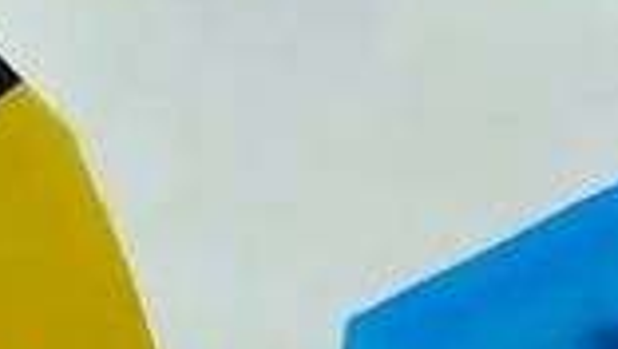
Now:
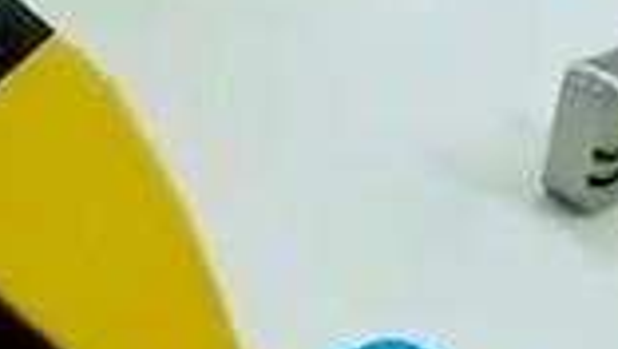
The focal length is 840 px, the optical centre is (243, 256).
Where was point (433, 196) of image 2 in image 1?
[615, 97]
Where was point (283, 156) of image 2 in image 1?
[480, 66]
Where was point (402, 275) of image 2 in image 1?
[603, 159]
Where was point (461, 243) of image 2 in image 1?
out of view
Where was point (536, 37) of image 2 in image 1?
out of view
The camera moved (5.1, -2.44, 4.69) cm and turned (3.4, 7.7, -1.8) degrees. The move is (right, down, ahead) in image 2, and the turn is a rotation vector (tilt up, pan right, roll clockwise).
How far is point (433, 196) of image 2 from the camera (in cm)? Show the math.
Same point in image 1: (615, 97)
Lens distortion: too large to triangulate
Estimated depth ≈ 37.1 cm
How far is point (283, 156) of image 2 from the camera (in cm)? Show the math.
Same point in image 1: (480, 66)
Lens distortion: too large to triangulate
Estimated depth ≈ 39.5 cm
